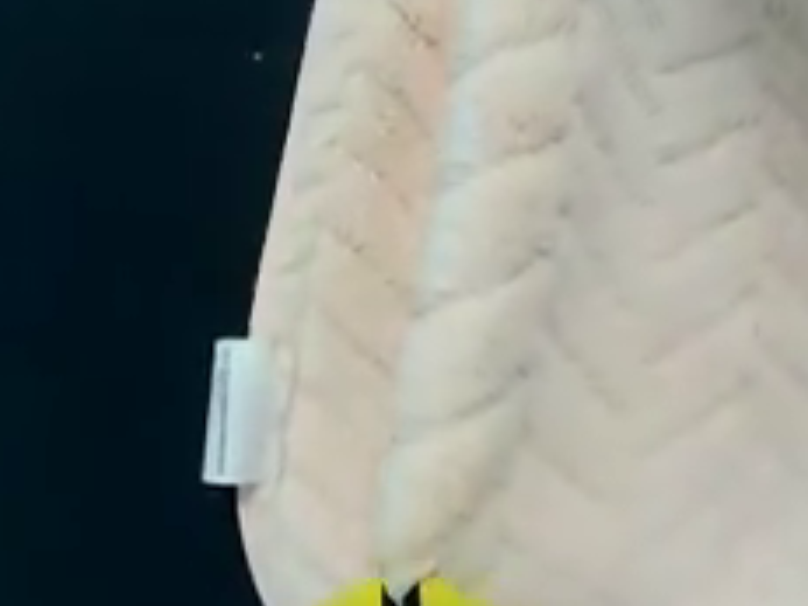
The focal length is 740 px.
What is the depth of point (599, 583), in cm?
13.6
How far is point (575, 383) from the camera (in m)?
0.14
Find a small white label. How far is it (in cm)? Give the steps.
Position in the image: (243, 411)
Edges: (230, 485), (235, 338)
Size in the image = sqrt((235 - 230)^2 + (485 - 338)^2) = 147 px
Real size ≈ 3.2 cm
Distance from the camera = focal length * real size / size in the image = 740 * 3.2 / 147 = 16.1 cm
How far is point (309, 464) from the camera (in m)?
0.14
